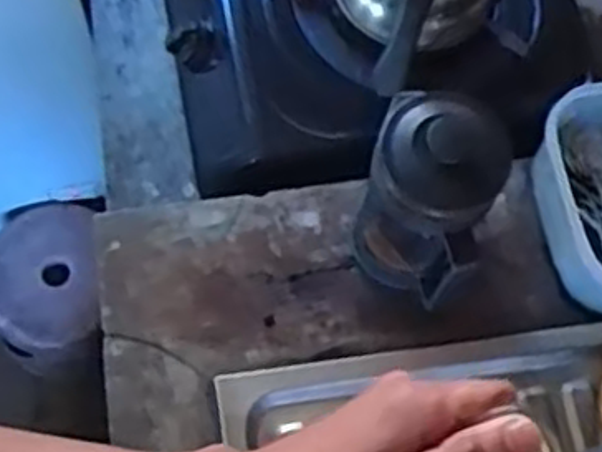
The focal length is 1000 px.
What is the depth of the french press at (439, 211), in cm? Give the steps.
Endpoints: (466, 97), (391, 290)
Physical size ≈ 15.0 cm
Apparent size = √((466 − 391)² + (290 − 97)²) = 207 px
Depth = focal length × physical size / apparent size = 1000 × 15.0 / 207 = 72.5 cm
